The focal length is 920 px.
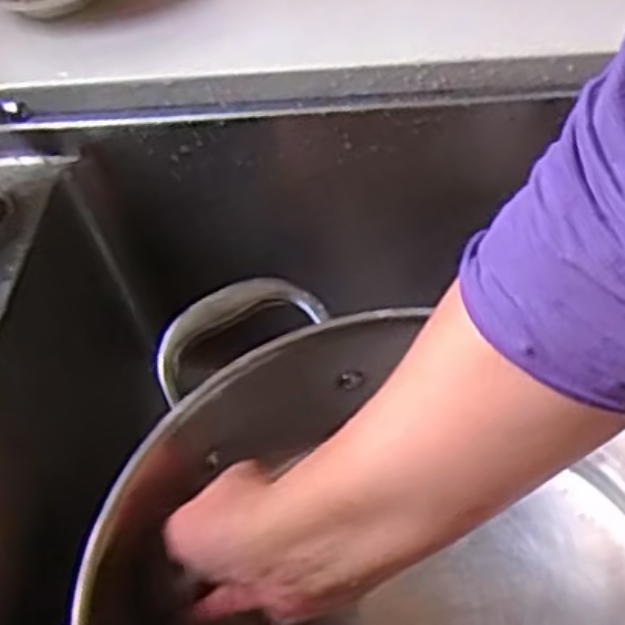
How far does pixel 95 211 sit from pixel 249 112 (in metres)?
0.110

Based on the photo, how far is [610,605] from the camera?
1.619 feet

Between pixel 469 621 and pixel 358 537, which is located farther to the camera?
pixel 469 621

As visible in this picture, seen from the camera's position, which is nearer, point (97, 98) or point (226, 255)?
point (97, 98)

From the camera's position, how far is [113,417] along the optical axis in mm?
585

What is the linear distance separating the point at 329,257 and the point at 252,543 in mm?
205

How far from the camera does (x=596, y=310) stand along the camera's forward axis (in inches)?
11.72

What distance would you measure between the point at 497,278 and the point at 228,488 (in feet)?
0.578

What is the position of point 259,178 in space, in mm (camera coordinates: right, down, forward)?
(-29, -74, 510)

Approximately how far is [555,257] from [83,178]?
0.298m

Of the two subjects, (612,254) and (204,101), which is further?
(204,101)

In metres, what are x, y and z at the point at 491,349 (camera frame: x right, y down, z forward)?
(0.063, 0.013, 0.321)

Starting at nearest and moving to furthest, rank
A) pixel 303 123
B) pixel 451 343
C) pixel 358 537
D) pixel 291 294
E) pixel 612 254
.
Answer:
pixel 612 254 → pixel 451 343 → pixel 358 537 → pixel 303 123 → pixel 291 294

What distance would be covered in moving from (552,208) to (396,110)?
0.598ft

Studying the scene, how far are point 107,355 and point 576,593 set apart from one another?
12.09 inches

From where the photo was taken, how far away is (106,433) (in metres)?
0.584

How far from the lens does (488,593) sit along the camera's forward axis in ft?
1.651

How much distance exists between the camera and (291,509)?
1.265 feet

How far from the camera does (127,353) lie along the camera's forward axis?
582mm

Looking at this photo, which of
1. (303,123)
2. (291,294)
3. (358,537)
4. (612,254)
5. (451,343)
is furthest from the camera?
(291,294)

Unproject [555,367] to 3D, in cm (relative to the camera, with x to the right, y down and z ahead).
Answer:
(8.3, 1.9, 31.0)

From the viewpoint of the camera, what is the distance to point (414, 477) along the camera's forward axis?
34.9 cm

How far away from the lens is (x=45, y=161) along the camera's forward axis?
0.508 metres
